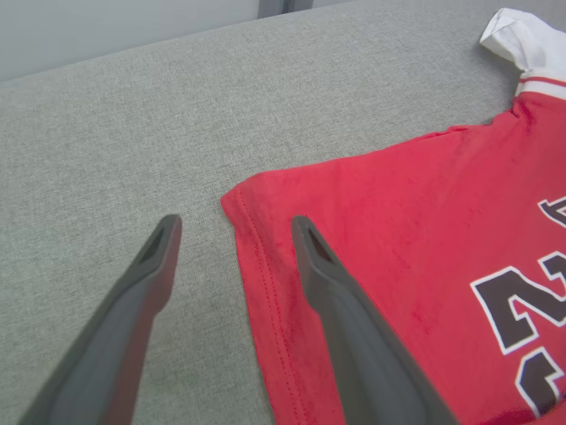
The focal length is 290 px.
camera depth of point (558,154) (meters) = 0.235
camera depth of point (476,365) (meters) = 0.176
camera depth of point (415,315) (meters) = 0.176
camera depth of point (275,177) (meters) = 0.181
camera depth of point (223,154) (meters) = 0.194
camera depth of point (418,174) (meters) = 0.208
